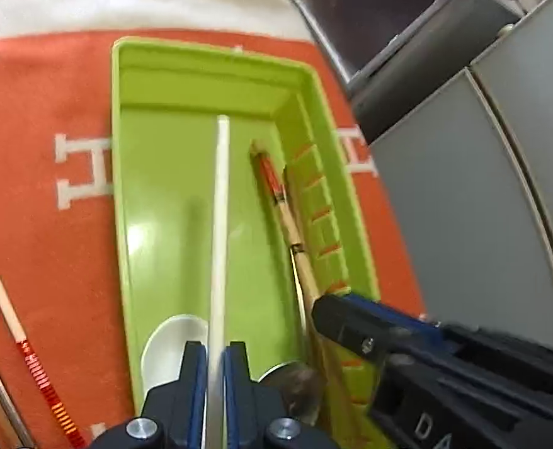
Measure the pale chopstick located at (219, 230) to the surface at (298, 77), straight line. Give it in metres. 0.129 metres
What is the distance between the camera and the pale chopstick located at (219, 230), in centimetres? 14.4 centimetres
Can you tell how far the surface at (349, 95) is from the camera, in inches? 27.2 inches
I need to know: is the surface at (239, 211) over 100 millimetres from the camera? yep
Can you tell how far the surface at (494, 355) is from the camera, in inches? 4.9 inches
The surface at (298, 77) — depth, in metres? 0.227 metres
